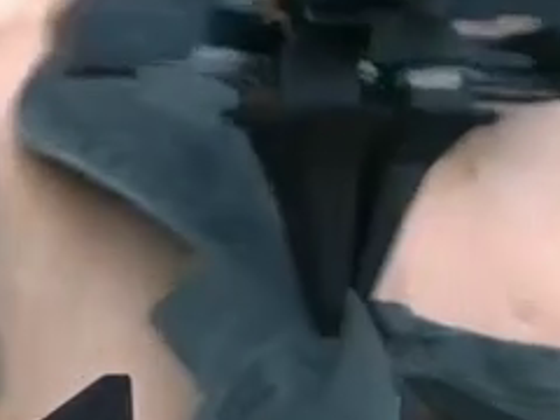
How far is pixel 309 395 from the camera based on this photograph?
0.828 feet

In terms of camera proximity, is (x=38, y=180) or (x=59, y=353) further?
(x=38, y=180)

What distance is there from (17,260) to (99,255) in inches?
1.31

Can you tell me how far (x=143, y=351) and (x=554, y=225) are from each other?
24.6cm

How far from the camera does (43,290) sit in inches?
11.22

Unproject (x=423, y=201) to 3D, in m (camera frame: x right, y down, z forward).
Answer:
(0.072, -0.003, 0.397)

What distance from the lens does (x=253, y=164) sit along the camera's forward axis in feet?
1.037

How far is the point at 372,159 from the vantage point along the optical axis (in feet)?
0.777

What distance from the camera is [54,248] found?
299 mm

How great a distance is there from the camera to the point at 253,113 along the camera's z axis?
0.747 ft

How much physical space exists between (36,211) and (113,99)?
0.057m

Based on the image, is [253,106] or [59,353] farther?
[59,353]

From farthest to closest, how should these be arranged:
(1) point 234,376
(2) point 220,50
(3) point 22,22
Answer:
(3) point 22,22 > (1) point 234,376 > (2) point 220,50

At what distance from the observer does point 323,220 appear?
0.762 feet

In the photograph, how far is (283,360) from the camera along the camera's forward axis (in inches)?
10.23

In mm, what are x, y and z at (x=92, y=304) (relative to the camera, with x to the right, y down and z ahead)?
(-74, 37, 289)

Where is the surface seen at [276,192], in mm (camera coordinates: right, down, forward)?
(-2, -5, 241)

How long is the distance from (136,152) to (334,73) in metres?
0.117

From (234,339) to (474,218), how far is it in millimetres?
183

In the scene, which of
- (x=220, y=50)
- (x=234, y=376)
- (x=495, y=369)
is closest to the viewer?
(x=220, y=50)

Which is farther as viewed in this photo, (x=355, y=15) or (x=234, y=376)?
(x=234, y=376)

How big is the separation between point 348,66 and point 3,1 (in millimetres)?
234

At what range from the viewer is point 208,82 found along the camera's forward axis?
0.333 m
